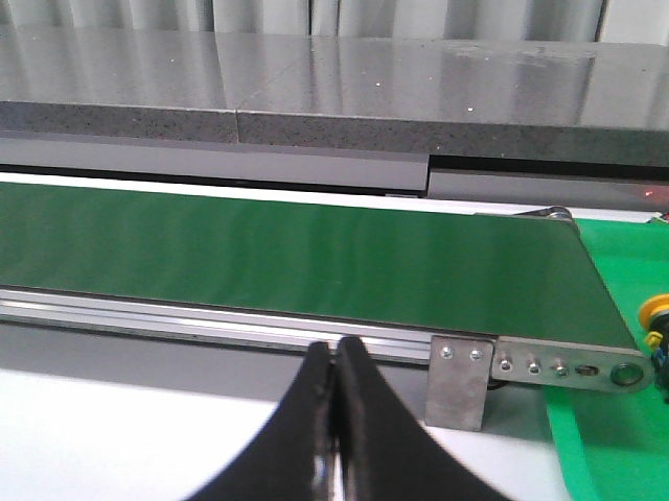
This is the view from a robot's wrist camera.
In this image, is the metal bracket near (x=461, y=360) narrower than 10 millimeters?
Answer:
No.
